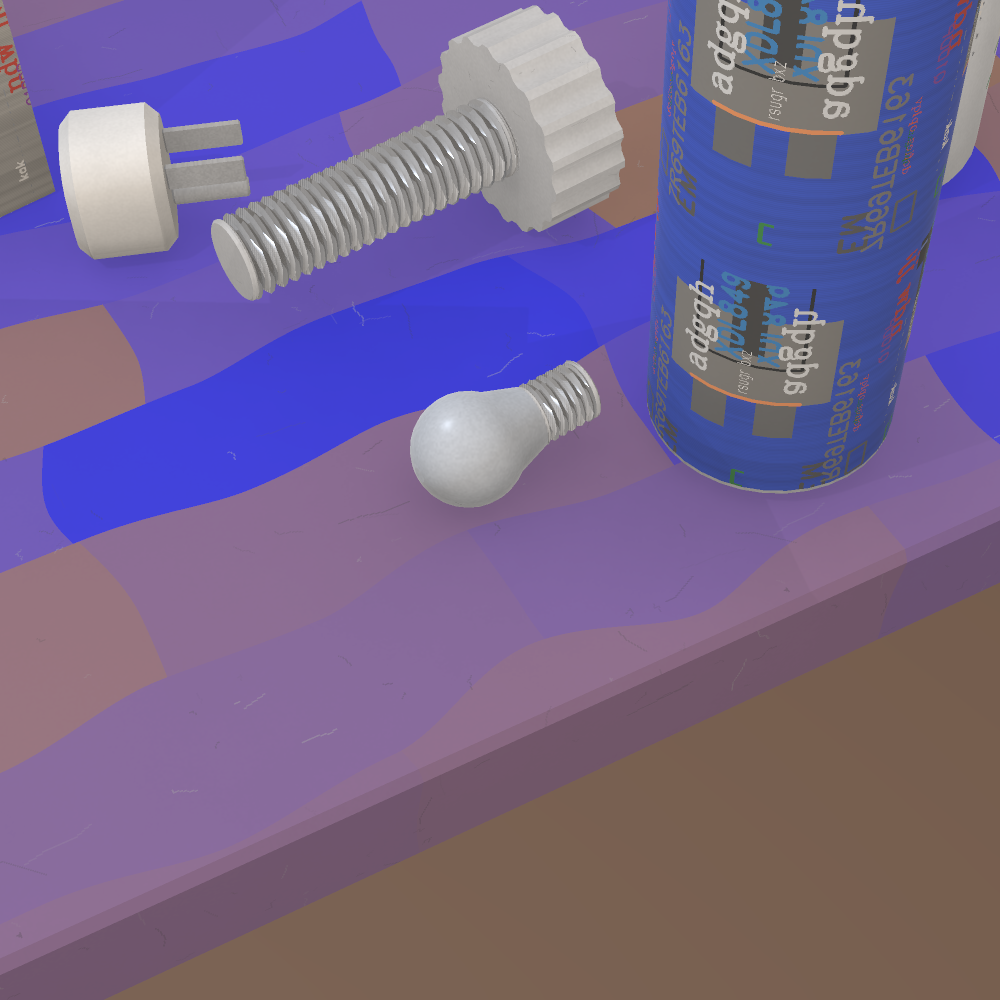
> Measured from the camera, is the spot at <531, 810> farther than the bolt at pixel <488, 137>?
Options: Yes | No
Yes
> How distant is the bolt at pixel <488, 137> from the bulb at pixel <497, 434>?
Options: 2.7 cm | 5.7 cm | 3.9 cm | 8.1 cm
8.1 cm
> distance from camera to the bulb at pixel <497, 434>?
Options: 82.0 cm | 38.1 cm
38.1 cm
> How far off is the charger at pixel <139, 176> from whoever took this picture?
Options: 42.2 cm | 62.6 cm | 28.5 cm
42.2 cm
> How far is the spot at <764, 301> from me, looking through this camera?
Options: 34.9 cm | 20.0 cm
34.9 cm
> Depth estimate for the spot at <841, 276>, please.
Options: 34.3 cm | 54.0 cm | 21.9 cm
34.3 cm
